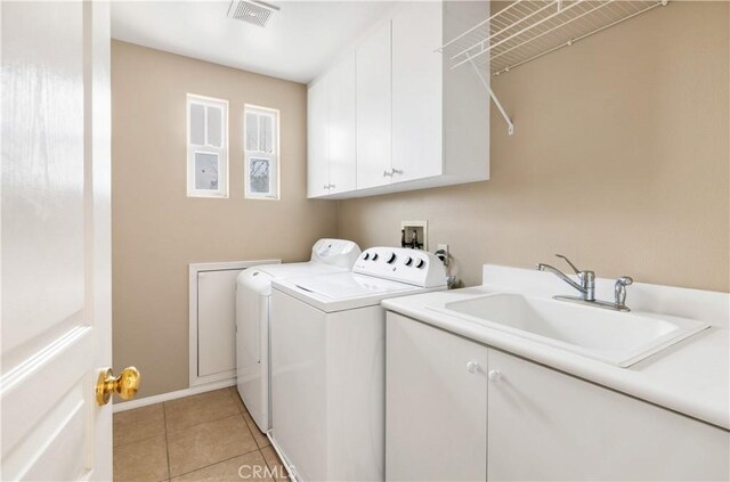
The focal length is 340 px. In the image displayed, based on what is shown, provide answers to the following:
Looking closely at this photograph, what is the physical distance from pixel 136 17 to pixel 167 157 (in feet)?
2.82

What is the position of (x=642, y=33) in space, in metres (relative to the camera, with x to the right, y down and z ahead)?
(1.02, -0.76, 1.25)

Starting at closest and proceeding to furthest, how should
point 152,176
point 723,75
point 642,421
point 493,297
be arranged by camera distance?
1. point 642,421
2. point 723,75
3. point 493,297
4. point 152,176

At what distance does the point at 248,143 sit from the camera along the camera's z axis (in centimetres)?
281

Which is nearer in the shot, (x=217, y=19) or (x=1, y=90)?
(x=1, y=90)

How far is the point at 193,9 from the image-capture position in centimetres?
197

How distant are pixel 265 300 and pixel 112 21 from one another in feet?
6.37

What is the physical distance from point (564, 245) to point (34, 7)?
5.59 ft

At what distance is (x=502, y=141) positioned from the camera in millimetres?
1736

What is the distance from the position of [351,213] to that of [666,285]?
7.15 feet

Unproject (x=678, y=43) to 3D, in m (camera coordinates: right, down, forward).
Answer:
(1.08, -0.68, 1.17)

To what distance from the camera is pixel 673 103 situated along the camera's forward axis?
118 cm

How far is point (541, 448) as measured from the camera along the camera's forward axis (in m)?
0.89

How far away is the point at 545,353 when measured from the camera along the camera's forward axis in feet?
2.86

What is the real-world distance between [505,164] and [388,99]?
0.74 m

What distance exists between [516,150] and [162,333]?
2.62m

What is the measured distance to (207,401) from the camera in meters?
2.50

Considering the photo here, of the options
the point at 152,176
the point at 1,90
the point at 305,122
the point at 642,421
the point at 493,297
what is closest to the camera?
the point at 1,90

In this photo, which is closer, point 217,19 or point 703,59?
point 703,59

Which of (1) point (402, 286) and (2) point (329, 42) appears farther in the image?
(2) point (329, 42)

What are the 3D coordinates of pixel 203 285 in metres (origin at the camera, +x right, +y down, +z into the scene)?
(-1.24, 0.34, 2.62)

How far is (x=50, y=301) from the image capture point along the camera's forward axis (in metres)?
0.44

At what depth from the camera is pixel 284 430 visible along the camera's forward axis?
5.94ft
